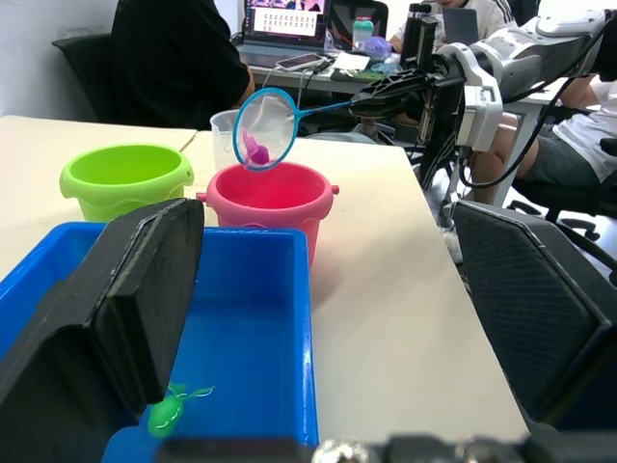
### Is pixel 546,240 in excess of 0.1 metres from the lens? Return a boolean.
False

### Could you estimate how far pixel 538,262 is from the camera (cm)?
6.4 centimetres

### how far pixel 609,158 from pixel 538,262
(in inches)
55.4 inches

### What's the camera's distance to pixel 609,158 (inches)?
44.6 inches

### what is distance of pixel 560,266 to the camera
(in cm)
6.1 centimetres

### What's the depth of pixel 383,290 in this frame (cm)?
34.7 centimetres

